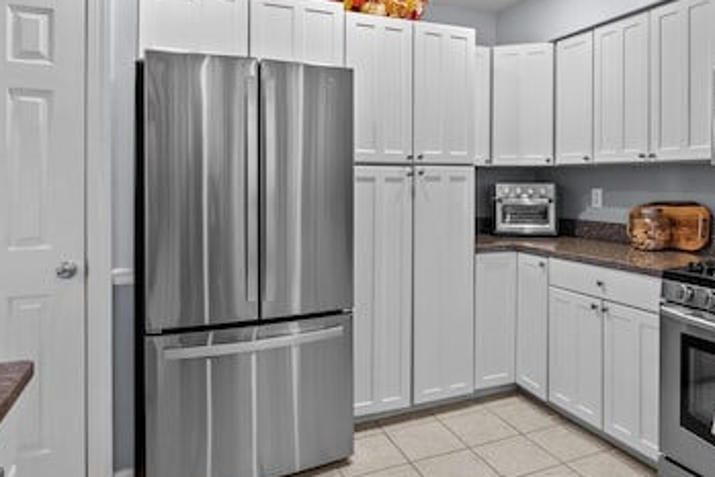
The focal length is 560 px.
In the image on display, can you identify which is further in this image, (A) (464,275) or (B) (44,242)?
(A) (464,275)

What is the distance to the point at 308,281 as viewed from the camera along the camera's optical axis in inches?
100

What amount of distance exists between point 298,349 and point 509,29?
2770 mm

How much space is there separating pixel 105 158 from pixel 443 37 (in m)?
1.78

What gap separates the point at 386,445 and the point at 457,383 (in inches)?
21.5

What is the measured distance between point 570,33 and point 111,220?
2.72 m

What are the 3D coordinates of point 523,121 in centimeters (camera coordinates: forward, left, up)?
(343, -106, 75)

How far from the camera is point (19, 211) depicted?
2.38 meters

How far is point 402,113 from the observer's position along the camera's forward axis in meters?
2.93

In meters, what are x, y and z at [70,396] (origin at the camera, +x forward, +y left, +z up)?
(2.52, 1.14, -0.62)

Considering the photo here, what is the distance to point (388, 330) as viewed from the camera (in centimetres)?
301

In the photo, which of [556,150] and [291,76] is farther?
[556,150]

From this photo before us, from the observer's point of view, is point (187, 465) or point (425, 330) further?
point (425, 330)

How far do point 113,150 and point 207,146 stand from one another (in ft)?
1.43

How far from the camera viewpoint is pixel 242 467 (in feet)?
8.25

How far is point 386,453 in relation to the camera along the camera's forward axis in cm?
282

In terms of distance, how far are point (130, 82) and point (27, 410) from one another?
1378 millimetres

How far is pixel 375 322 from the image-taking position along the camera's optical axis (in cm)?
298

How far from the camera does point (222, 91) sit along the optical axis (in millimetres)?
2334

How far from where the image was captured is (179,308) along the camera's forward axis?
2.38 m

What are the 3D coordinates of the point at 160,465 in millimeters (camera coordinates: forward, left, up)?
(2427, 752, -877)
